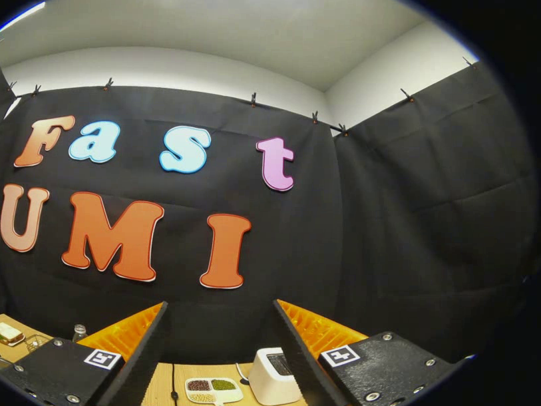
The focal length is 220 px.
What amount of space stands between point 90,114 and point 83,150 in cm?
24.1

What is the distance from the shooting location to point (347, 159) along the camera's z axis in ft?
4.13

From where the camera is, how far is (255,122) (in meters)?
1.05

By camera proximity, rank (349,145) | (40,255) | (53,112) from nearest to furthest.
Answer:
1. (40,255)
2. (53,112)
3. (349,145)

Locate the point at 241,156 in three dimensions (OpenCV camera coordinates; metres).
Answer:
(-0.120, -0.232, 0.915)

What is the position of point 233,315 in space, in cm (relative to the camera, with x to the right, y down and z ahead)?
(-11.4, 47.0, 67.5)

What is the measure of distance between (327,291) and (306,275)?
169 mm

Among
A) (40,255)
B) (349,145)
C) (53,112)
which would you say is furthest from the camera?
(349,145)

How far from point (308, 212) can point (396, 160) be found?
59.0 centimetres

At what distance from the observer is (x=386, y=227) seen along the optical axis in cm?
92.1

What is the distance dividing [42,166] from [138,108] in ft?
1.73

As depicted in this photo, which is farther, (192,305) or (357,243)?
(357,243)

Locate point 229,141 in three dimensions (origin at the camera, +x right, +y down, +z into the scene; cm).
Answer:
(-17.6, -31.8, 91.6)

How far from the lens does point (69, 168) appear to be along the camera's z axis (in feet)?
1.69

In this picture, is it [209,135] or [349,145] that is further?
[349,145]

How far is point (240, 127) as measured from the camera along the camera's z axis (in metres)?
0.99

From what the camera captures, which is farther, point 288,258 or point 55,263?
point 288,258

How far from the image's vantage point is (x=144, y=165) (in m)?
0.68

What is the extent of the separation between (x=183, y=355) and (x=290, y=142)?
1223mm

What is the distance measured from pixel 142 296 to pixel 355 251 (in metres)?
0.96

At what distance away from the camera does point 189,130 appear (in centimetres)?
83.3

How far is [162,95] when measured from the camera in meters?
0.85

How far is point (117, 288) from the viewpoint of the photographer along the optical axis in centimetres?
50.7
